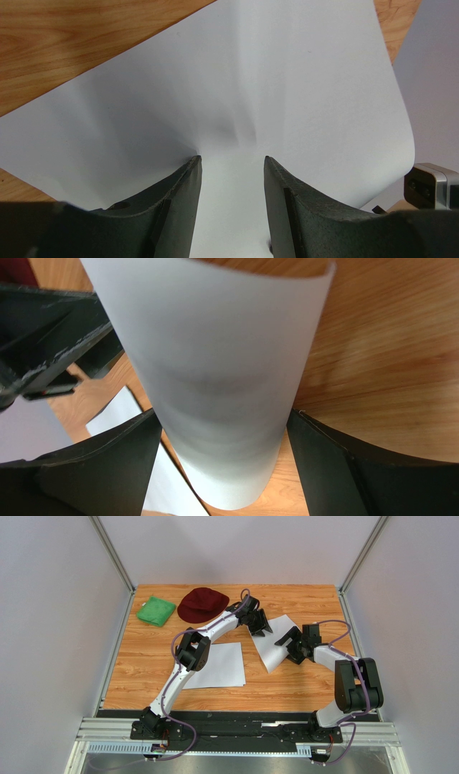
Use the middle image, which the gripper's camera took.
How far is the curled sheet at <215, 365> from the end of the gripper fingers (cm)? 6.7 centimeters
